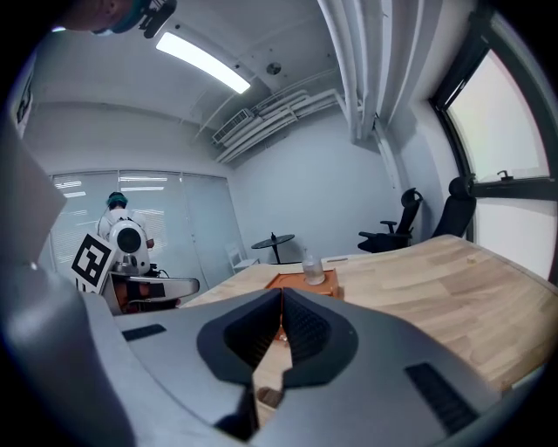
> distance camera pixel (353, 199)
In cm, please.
It's 196 centimetres away.
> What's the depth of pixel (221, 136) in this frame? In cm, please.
That's 212 centimetres.
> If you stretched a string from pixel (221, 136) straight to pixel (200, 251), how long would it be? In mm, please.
Looks like 2158 millimetres.
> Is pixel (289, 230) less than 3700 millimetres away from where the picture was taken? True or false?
true
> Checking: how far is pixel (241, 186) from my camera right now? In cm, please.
Approximately 293 centimetres.
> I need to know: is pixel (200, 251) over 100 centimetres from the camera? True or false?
true
